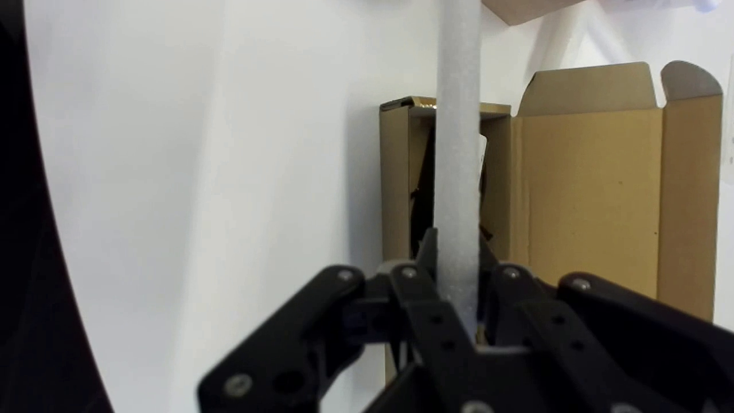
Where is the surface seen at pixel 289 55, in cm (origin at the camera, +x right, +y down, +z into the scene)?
(-6.5, -12.1, 33.4)

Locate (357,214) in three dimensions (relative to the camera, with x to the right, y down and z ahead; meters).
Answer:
(-0.013, 0.006, 0.376)

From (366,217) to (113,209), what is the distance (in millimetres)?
196

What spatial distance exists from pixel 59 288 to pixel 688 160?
1.158 metres

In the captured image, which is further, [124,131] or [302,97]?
[302,97]

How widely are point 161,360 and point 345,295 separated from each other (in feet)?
0.814

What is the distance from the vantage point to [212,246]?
31.2cm

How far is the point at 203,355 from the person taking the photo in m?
0.314

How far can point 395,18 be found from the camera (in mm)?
388

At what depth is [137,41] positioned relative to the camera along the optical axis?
0.278 meters

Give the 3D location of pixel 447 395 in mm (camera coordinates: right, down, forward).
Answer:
(13, 32, 72)

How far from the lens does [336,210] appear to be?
36.4 cm

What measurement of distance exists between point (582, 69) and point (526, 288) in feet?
1.100

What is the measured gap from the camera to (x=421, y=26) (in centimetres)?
40.5

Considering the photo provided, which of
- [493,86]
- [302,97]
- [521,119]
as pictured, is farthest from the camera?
[493,86]

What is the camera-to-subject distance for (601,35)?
0.552 metres

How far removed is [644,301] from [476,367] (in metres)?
0.062

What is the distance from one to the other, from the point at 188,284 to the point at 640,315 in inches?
11.15

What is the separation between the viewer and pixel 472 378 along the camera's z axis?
0.249ft

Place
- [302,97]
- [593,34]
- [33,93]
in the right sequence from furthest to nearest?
[593,34] → [302,97] → [33,93]

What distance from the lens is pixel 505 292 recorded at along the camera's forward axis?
0.385ft

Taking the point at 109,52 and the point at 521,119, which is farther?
the point at 521,119

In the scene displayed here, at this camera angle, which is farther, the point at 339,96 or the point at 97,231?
the point at 339,96
